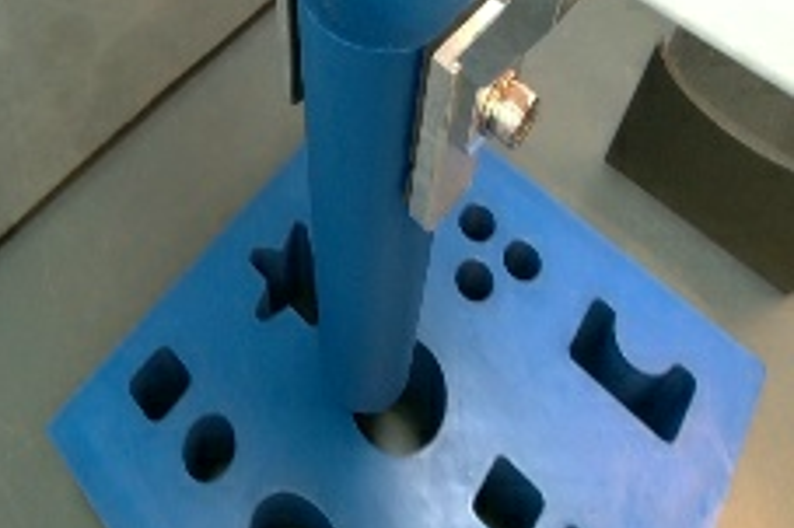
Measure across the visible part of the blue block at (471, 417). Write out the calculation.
True size ≈ 30.4 cm
Edge pixels: (57, 417), (750, 417)
Size in pixels = 750 - 57 = 693 px
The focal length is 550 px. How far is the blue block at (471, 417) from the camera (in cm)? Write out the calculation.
Distance from the camera = focal length * true size / size in pixels = 550 * 30.4 / 693 = 24.1 cm
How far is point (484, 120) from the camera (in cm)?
12.1
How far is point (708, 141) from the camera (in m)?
0.313
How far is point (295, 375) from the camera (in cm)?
24.7
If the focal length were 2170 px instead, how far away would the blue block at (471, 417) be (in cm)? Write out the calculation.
Distance from the camera = focal length * true size / size in pixels = 2170 * 30.4 / 693 = 95.2 cm
